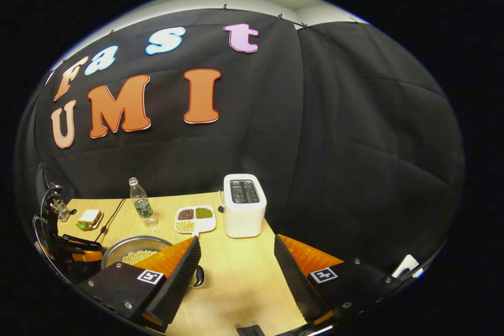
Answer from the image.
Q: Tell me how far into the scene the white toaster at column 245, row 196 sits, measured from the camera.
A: 43.8 cm
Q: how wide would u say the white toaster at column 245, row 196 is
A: 10.6 cm
